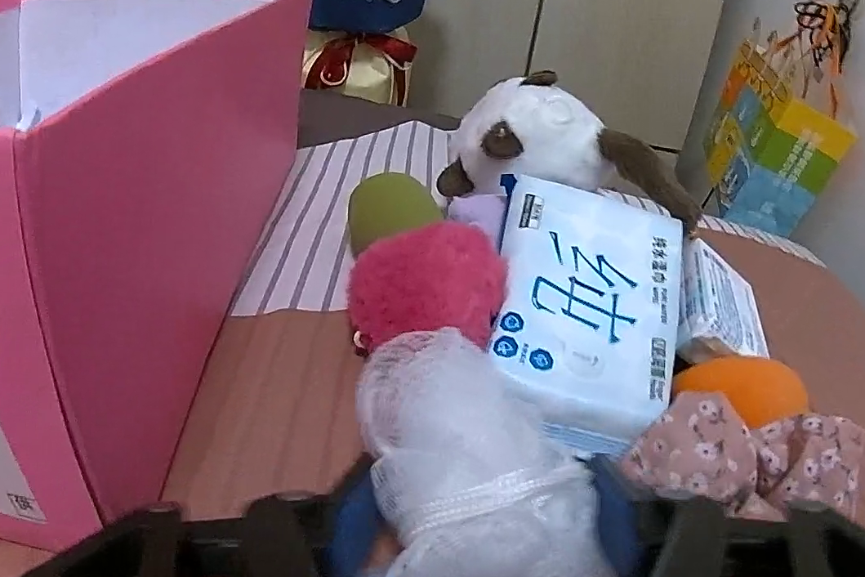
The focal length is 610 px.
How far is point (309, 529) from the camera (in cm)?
9.8
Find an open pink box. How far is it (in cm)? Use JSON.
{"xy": [90, 214], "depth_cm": 9.0}
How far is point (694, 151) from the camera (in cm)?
111.0
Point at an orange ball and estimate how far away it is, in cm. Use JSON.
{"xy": [739, 386], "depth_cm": 18.5}
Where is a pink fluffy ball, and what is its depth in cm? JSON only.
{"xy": [425, 284], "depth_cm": 19.3}
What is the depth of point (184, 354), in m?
0.165
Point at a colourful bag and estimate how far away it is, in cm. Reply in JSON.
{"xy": [776, 149], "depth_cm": 66.7}
